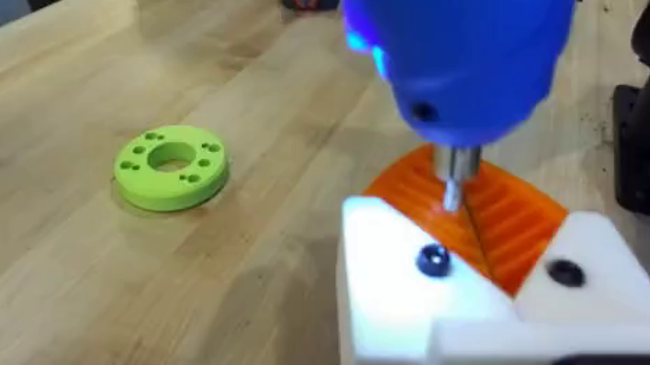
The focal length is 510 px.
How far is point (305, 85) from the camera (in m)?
0.540
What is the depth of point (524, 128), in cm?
49.3
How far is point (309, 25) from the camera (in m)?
0.660
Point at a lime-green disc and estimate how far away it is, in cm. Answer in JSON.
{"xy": [171, 165], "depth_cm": 42.6}
